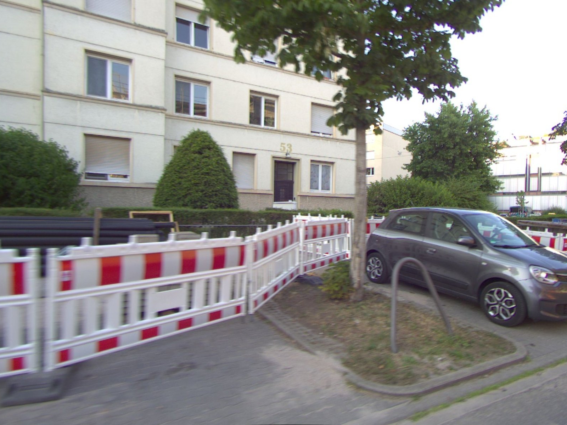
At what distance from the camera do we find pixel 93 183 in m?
13.4

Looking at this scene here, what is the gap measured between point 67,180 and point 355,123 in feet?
31.6

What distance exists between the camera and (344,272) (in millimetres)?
5178

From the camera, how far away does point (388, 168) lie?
6049cm

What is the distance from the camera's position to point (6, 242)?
6.20 metres

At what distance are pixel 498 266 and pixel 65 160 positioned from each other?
11999 mm

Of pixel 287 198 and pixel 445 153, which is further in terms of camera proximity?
pixel 445 153

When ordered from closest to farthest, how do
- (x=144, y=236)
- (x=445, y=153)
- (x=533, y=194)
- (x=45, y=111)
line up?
(x=144, y=236) < (x=45, y=111) < (x=445, y=153) < (x=533, y=194)

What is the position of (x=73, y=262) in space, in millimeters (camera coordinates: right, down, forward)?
(-1777, 409, 3012)

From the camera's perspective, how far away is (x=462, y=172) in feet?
98.0

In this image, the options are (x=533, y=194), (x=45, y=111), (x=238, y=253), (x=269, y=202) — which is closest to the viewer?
(x=238, y=253)

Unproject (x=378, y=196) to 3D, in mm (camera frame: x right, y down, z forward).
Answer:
(4293, -710, 15632)

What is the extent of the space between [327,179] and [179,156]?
1042 centimetres

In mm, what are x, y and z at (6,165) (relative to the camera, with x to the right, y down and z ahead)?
(-7463, -1220, 9641)

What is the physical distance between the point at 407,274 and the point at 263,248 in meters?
2.84

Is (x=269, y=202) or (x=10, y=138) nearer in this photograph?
(x=10, y=138)

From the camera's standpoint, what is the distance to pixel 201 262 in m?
3.96

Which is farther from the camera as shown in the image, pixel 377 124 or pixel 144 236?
pixel 377 124

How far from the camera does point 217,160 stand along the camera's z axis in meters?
11.1

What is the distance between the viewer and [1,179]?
9.57 meters

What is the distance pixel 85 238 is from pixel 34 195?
16.0 feet

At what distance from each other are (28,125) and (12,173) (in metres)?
4.29

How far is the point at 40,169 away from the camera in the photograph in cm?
1007
